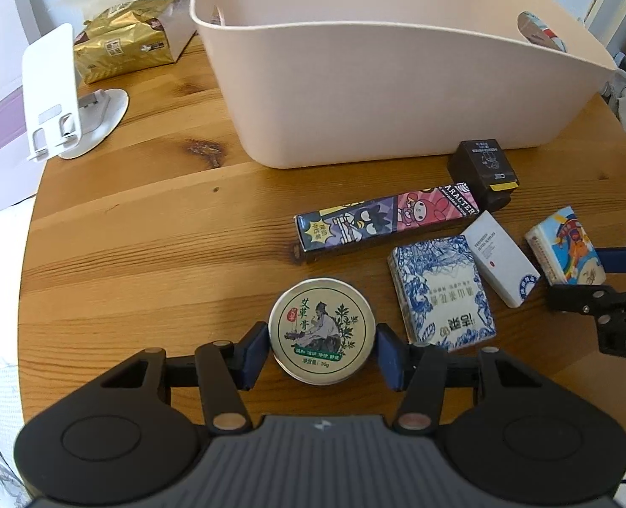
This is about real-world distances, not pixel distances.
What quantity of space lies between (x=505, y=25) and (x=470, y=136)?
0.662 feet

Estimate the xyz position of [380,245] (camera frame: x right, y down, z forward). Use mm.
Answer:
(39, -5, 180)

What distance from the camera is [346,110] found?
0.139 m

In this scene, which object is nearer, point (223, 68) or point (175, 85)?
point (223, 68)

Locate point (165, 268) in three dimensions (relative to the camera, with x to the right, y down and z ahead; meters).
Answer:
(-0.094, 0.009, 0.184)

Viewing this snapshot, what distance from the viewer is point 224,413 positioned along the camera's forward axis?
0.064 meters

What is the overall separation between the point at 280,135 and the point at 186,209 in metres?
0.088

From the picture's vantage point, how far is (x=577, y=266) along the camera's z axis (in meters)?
0.146

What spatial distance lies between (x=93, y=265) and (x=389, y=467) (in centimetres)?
22.5

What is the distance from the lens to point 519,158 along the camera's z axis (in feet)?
0.673

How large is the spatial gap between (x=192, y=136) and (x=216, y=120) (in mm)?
22

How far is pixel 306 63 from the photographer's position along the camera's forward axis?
108mm

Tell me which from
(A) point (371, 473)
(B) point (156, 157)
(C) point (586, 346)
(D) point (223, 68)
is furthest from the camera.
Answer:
(B) point (156, 157)

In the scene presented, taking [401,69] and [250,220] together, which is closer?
[401,69]

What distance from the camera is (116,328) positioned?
171mm

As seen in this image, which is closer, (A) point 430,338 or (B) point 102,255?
(A) point 430,338

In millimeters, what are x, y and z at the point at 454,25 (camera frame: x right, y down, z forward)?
(149, -250, 247)

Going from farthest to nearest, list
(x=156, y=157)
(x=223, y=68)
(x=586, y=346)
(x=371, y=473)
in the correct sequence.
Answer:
(x=156, y=157) → (x=586, y=346) → (x=223, y=68) → (x=371, y=473)

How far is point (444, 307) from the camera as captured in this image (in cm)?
13.9

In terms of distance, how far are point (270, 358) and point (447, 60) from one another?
0.169 meters

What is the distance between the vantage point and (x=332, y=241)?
157 millimetres

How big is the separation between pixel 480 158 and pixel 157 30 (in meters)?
0.304

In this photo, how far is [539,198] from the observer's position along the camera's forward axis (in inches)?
7.61
